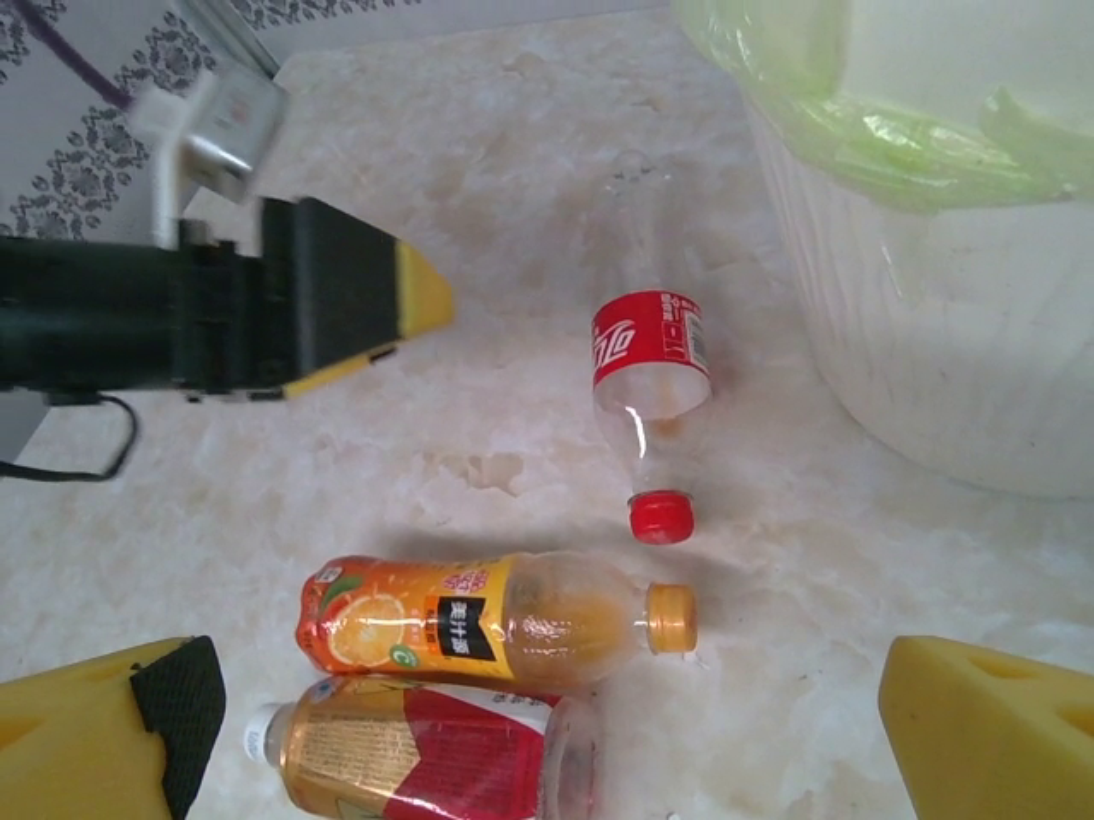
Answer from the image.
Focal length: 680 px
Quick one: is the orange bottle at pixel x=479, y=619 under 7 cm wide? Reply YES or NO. YES
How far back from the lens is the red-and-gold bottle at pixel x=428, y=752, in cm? 28.6 cm or so.
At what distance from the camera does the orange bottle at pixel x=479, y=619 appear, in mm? I'd estimate 310 mm.
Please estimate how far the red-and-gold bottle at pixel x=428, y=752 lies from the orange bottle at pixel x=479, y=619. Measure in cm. Around 5.9 cm.
